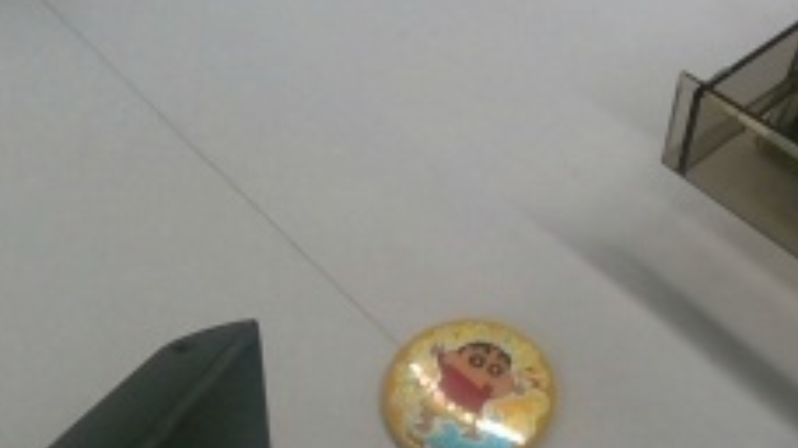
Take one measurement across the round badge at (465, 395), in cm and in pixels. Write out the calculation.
True size ≈ 4.3 cm
Edges: (383, 395), (554, 395)
Apparent size = 554 − 383 = 171 px
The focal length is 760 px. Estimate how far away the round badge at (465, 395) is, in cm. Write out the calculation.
Distance from the camera = focal length × true size ÷ apparent size = 760 × 4.3 ÷ 171 = 19.1 cm
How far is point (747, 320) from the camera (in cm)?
21.7
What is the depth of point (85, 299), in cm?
21.4
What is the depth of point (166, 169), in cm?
24.6
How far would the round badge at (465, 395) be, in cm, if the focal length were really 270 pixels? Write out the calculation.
Distance from the camera = focal length × true size ÷ apparent size = 270 × 4.3 ÷ 171 = 6.8 cm
